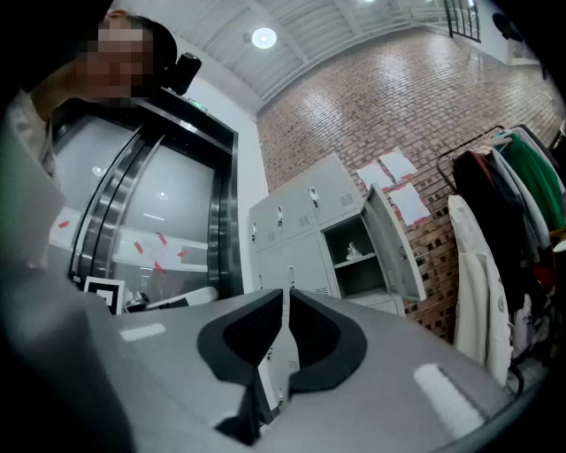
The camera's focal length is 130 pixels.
Which is nearest the camera out of pixel (239, 214) and pixel (323, 234)?
=> pixel (323, 234)
Distance between pixel (323, 234) and pixel (195, 211) please
Give it in inches.
=> ~42.9 inches
Which one is more in the foreground, pixel (233, 186) or pixel (256, 165)?
=> pixel (233, 186)
distance from camera to pixel (195, 211)? Give it in inches.
=> ~42.4 inches
Pixel (374, 116) is it farther from camera than pixel (319, 179)? True or false?
=> true
